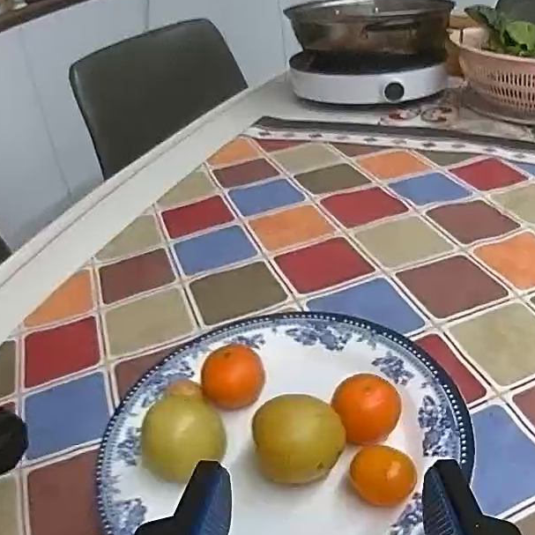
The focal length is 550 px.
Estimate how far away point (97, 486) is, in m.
0.284
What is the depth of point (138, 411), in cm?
32.9
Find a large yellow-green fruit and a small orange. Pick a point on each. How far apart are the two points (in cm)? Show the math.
Large yellow-green fruit: pixel (300, 439), depth: about 26.7 cm
Small orange: pixel (232, 372), depth: about 32.3 cm
Gap in the image plane: about 5.2 cm
Depth gap = 32.3 - 26.7 = 5.6 cm
Distance = sqrt(gap in the image plane^2 + depth gap^2) = sqrt(5.2^2 + 5.6^2) = 7.6 cm
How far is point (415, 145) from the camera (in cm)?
63.1
